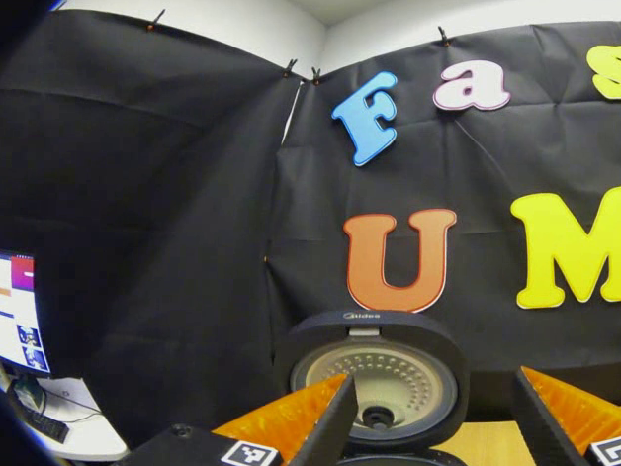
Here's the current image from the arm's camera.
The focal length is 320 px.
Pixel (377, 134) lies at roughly 89.1cm from the camera.
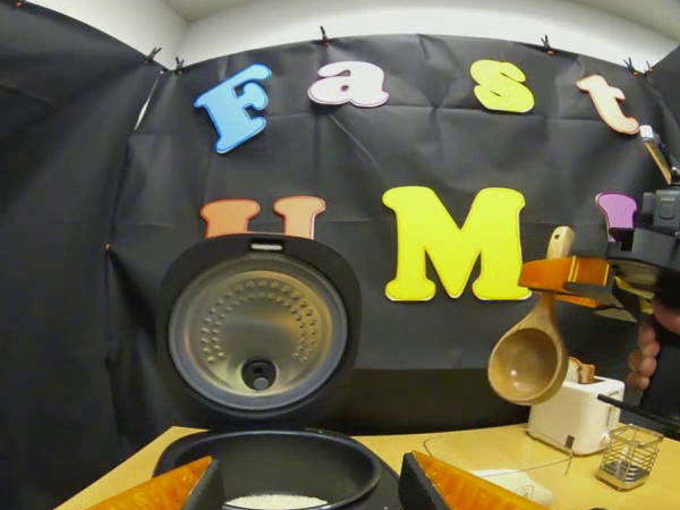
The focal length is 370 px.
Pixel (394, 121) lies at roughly 87.3cm from the camera.
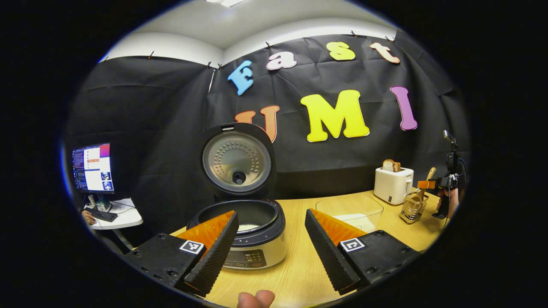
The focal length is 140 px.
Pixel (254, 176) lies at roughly 38.2cm from the camera.
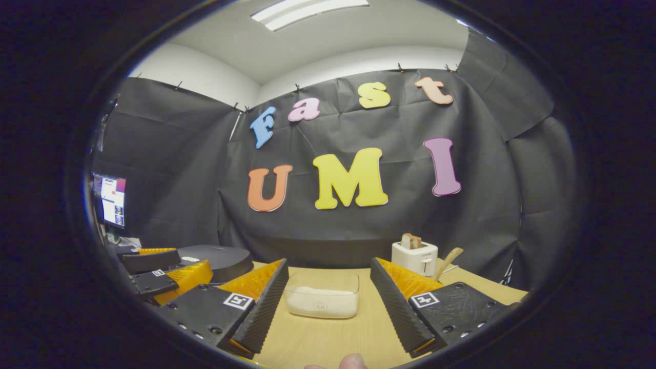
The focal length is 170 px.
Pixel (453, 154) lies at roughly 62.1cm from the camera.
